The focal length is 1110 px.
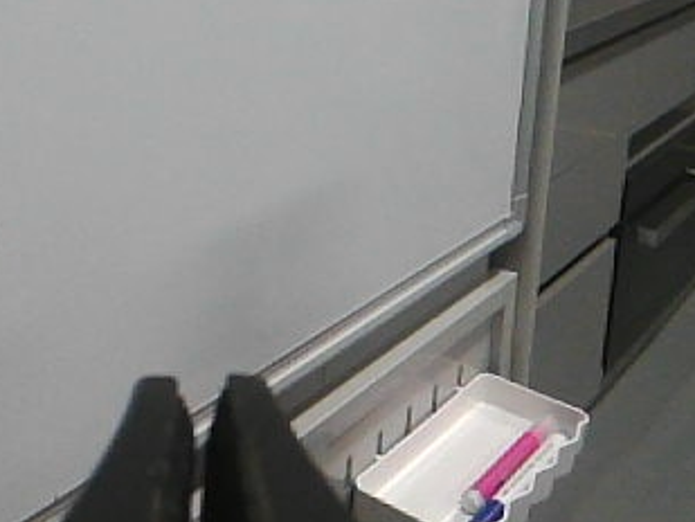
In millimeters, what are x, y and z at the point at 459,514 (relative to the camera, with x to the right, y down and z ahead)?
(68, 157, 737)

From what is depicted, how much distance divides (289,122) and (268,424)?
0.447 meters

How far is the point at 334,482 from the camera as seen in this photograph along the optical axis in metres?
0.701

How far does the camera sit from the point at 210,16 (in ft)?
1.526

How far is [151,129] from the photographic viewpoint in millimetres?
450

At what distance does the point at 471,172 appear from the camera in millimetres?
746

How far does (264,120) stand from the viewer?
0.520 metres

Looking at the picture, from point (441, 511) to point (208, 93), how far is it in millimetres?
363

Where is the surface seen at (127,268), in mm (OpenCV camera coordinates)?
(-92, 4, 459)

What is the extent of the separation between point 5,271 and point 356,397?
312 millimetres

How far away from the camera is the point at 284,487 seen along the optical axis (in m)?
0.091

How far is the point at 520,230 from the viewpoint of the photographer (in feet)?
2.782

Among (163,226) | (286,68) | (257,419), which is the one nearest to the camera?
(257,419)

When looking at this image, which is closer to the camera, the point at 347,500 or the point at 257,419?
the point at 257,419

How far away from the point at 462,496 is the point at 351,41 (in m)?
0.326

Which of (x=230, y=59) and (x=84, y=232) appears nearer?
(x=84, y=232)

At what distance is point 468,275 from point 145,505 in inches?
29.22

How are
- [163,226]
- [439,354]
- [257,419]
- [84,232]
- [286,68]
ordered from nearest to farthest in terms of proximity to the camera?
[257,419], [84,232], [163,226], [286,68], [439,354]

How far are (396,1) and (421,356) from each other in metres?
0.256

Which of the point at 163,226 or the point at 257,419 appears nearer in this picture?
the point at 257,419

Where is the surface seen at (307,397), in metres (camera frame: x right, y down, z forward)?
(-0.024, 0.076, 0.641)

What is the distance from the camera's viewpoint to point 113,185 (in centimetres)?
43.8

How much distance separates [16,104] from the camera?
38.1 cm
